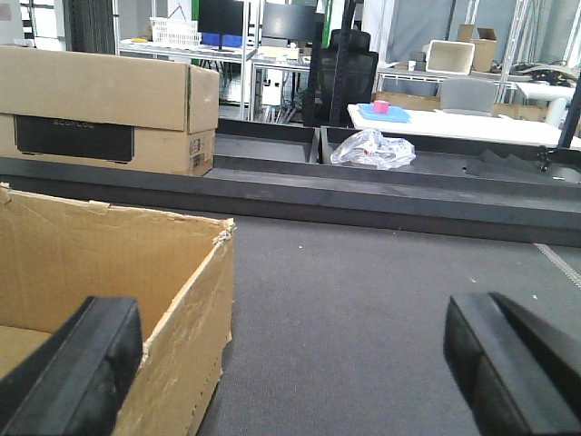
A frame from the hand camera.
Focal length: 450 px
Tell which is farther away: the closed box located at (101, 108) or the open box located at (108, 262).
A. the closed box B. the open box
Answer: A. the closed box
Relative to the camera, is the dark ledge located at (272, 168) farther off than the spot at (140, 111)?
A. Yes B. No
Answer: A. Yes
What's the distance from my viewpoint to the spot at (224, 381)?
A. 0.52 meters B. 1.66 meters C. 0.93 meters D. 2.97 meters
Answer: A. 0.52 meters
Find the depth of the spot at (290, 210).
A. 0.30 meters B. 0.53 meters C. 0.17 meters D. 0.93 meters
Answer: D. 0.93 meters
